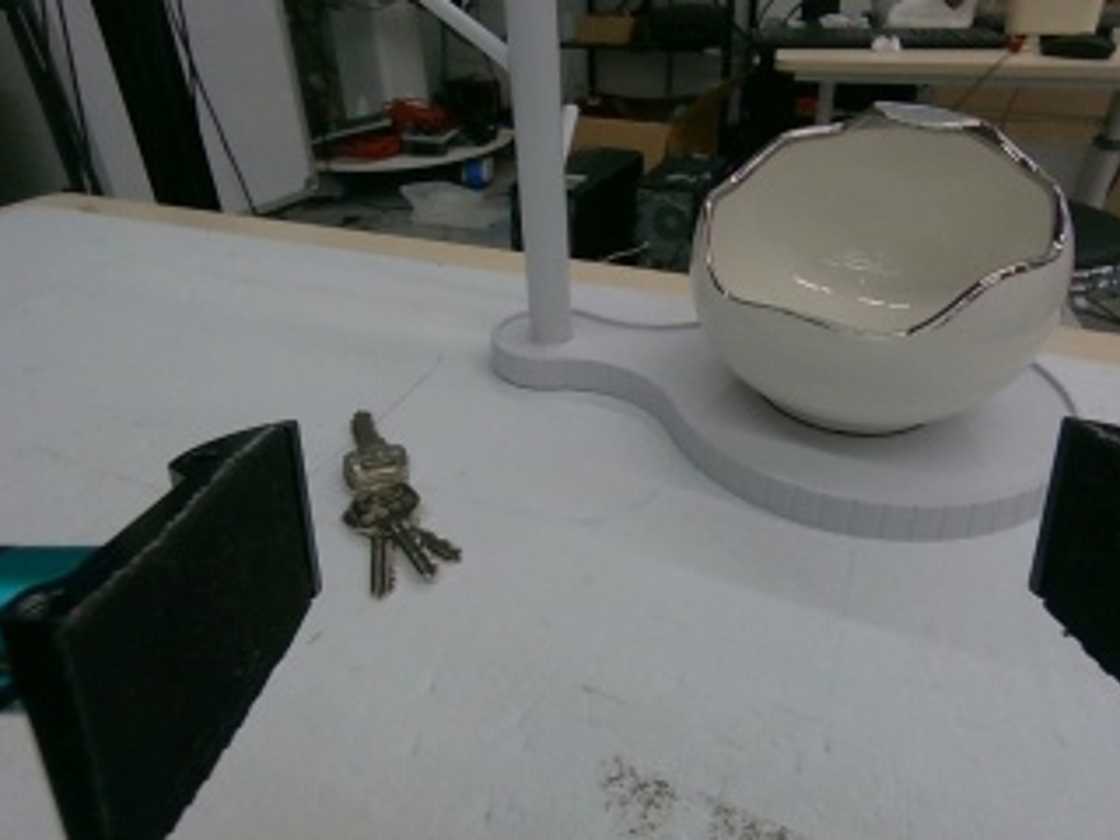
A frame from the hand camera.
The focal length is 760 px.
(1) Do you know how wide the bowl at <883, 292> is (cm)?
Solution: 12.7
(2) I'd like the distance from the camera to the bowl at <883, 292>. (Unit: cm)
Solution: 33.6
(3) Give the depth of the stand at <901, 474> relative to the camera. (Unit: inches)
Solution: 10.8
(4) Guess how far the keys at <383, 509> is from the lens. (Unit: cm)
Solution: 27.6
